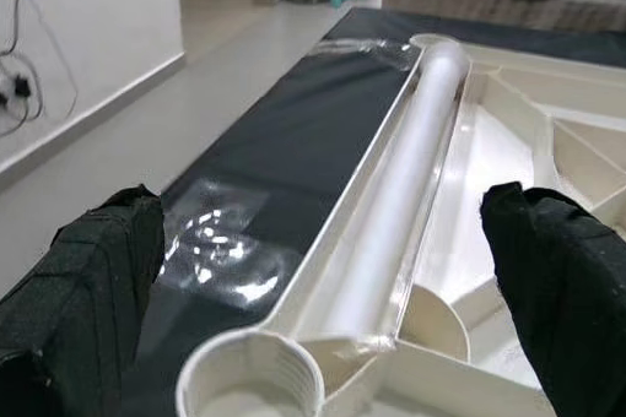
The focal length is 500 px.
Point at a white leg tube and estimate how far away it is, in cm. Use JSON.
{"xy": [383, 236], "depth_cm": 26.1}
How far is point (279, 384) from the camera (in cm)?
19.1
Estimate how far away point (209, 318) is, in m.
0.253
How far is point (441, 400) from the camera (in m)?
0.193
